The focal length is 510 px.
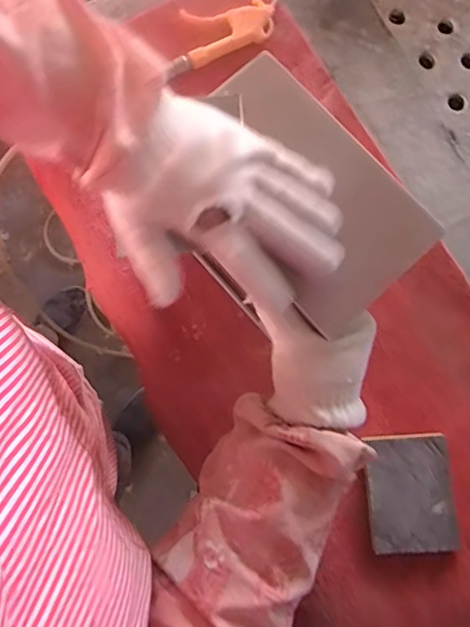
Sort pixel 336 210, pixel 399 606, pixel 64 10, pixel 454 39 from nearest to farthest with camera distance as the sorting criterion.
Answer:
pixel 64 10
pixel 336 210
pixel 399 606
pixel 454 39

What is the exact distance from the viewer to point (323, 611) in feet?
2.052

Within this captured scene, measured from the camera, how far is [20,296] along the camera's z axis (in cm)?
136.5

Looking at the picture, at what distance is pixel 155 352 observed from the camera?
2.170 ft

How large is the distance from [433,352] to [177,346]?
0.313 meters

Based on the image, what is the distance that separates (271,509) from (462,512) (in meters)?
0.368

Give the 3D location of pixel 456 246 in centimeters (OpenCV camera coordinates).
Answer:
(28.0, -9.2, 66.9)

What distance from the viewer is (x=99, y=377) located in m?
1.301

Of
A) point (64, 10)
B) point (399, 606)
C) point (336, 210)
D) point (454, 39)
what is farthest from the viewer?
point (454, 39)

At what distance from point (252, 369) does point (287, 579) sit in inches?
10.79

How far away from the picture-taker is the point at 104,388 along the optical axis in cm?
130.5

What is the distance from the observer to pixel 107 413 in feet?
4.286

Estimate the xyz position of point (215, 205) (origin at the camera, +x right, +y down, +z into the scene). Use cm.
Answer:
(-1.4, -7.4, 32.7)

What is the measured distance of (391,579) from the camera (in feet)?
2.070

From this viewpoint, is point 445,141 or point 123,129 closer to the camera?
point 123,129

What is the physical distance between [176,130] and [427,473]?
0.491 m

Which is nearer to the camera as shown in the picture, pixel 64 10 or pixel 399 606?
pixel 64 10

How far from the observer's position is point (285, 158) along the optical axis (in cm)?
35.2

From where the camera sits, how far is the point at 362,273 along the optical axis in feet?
1.199

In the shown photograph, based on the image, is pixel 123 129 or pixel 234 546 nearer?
pixel 123 129

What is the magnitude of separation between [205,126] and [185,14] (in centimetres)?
42.1

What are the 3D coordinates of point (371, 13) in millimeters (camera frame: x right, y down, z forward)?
(190, -424, 676)

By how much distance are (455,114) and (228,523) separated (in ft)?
1.971
